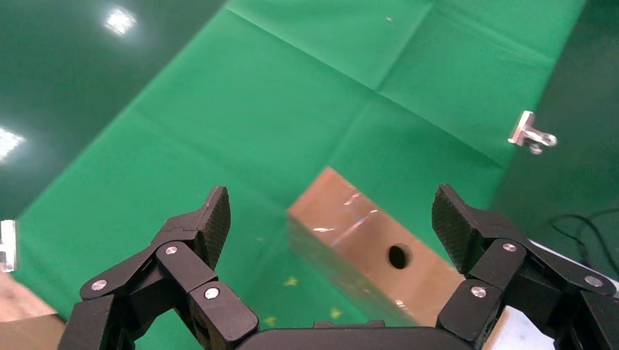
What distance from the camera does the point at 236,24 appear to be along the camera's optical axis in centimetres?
54.0

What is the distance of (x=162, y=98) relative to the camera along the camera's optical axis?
1.614 ft

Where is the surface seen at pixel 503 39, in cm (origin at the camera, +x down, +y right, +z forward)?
(-25.8, 35.5, 57.9)

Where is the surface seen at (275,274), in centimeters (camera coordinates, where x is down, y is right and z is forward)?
(13.7, -5.0, 45.5)

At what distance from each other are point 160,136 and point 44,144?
0.515 feet

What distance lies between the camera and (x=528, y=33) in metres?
0.58

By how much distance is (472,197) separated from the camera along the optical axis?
505 millimetres

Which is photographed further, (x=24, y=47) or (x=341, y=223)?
(x=24, y=47)

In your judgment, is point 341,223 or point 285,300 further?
point 285,300

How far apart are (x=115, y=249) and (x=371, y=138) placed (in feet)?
1.35

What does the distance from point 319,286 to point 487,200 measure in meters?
0.30

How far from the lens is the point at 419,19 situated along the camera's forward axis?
57.7cm

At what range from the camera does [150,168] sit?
46.5cm

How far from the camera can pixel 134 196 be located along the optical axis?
1.487ft

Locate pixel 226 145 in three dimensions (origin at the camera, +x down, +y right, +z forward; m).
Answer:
(-0.052, -0.129, 0.490)

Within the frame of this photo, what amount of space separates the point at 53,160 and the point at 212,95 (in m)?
0.24

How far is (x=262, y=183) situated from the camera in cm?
48.4

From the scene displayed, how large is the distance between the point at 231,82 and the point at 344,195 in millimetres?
346

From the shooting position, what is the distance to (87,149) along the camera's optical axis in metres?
0.46

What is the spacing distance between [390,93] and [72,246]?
0.53 meters
